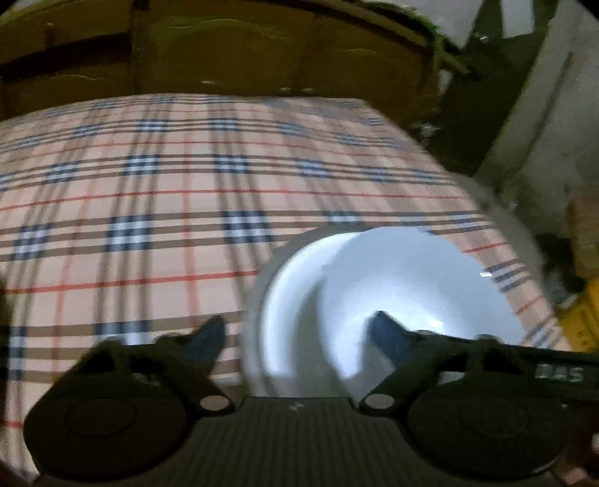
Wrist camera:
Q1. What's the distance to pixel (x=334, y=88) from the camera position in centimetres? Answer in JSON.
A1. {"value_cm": 59.8}

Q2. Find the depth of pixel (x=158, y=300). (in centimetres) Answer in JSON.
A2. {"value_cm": 15.9}

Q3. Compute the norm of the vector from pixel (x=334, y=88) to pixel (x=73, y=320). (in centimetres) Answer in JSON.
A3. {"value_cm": 69.1}

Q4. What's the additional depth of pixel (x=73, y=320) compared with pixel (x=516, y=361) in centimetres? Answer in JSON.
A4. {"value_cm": 6.4}

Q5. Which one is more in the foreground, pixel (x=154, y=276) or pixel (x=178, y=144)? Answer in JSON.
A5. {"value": "pixel (x=154, y=276)"}

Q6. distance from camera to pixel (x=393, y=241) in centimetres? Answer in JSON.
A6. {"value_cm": 15.5}

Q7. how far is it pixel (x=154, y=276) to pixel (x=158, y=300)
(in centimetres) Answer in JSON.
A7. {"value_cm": 2.0}

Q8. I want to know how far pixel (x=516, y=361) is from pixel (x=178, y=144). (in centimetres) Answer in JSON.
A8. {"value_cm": 34.1}

